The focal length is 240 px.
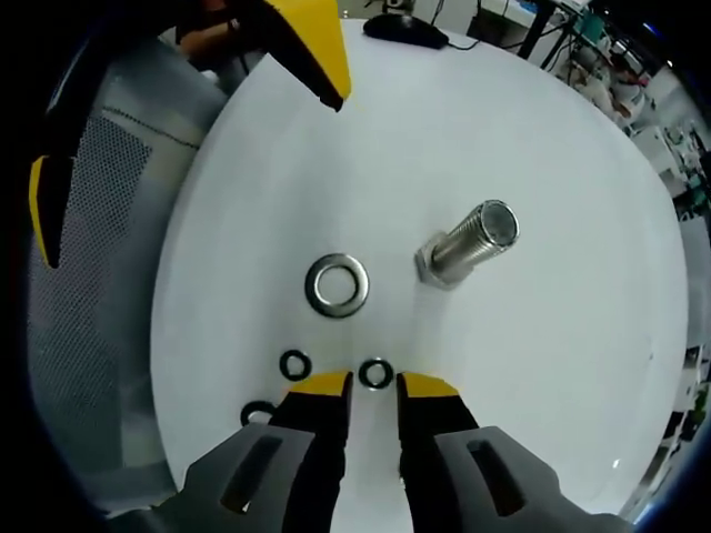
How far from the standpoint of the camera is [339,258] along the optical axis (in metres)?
0.132

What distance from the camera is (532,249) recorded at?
137 millimetres

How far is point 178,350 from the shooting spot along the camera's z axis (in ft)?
0.396

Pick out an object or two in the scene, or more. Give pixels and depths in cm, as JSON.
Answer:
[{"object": "small washer", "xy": [294, 364], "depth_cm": 12.1}, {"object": "large steel bolt", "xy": [467, 245], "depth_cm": 8.3}]

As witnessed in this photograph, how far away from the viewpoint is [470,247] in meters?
0.081

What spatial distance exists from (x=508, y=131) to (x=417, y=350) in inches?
8.01

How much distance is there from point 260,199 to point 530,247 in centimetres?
18.9

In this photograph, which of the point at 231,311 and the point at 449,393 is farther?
the point at 231,311

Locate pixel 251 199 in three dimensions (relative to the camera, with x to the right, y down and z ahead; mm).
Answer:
(-76, -49, 141)

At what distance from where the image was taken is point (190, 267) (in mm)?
132

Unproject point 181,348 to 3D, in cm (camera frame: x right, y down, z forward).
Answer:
(-12.7, 5.3, 12.1)

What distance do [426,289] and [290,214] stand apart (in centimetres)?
9.3

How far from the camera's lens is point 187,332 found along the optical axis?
0.405 ft

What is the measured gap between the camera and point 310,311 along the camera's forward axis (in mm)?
128

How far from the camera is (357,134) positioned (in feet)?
0.496

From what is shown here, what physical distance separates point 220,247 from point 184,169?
100 mm

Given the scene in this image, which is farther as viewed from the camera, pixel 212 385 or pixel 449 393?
pixel 212 385
